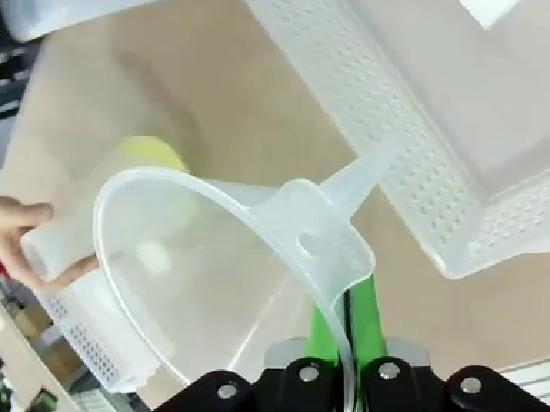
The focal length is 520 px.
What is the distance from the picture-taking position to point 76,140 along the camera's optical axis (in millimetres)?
689

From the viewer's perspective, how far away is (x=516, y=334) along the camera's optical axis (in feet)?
1.307

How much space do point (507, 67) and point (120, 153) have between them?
471mm

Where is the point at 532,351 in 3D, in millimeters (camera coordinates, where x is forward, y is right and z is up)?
(396, 216, -128)

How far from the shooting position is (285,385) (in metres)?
0.101

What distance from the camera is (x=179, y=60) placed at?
0.493 meters

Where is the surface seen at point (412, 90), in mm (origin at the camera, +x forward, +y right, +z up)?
(359, 98, 83)

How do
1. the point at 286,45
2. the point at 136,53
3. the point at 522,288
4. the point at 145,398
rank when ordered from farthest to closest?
the point at 145,398 → the point at 136,53 → the point at 522,288 → the point at 286,45

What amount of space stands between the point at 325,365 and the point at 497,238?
242mm

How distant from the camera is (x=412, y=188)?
1.074ft

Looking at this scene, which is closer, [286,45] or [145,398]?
[286,45]

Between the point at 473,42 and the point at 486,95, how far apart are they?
3.7 centimetres

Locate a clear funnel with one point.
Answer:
[200,261]

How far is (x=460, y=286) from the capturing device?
412 millimetres

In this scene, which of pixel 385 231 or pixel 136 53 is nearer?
pixel 385 231

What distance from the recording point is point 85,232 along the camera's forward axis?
0.797 meters

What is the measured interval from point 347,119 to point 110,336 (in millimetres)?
765

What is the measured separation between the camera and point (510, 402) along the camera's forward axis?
0.088 meters
